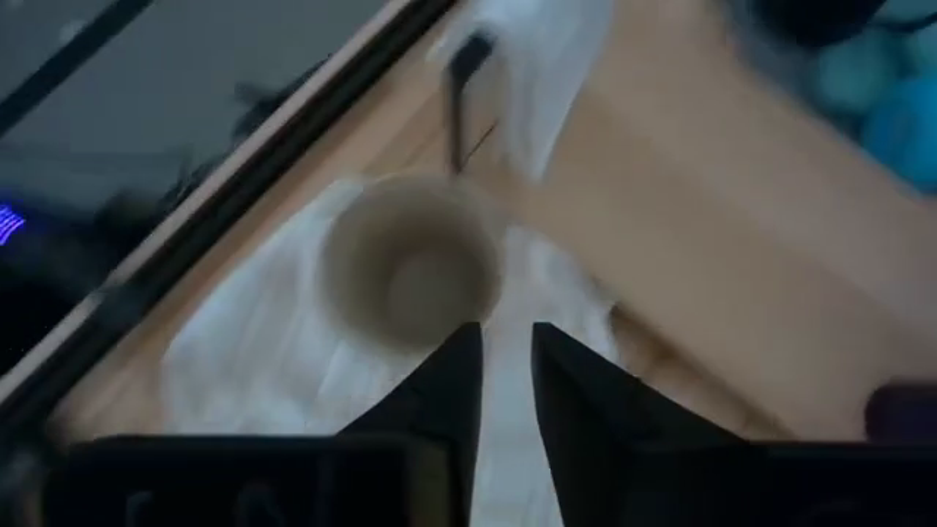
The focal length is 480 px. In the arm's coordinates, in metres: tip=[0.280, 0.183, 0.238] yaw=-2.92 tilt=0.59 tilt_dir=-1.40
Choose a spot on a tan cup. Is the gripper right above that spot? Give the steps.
Tan cup: at (410, 277)
Where the gripper would land: (479, 371)
Gap right in the image ≈ -0.049 m
Gap up in the image ≈ 0.068 m
Image right, in the arm's axes = (cos(yaw), sin(yaw)) = (cos(-2.92), sin(-2.92)) = (-0.976, -0.220)
Image up, in the arm's axes = (-sin(yaw), cos(yaw)) = (0.220, -0.976)
Move = gap right × image right + gap up × image up = -0.049 × (-0.976, -0.220) + 0.068 × (0.220, -0.976) = (0.063, -0.056) m
Goal = tip + move = (0.280, 0.183) + (0.063, -0.056) = (0.343, 0.127) m
Length of the move = √(0.063² + (-0.056)²) = 0.084 m
Lined up (within 0.02 m)? 0.084 ≥ 0.02, so no
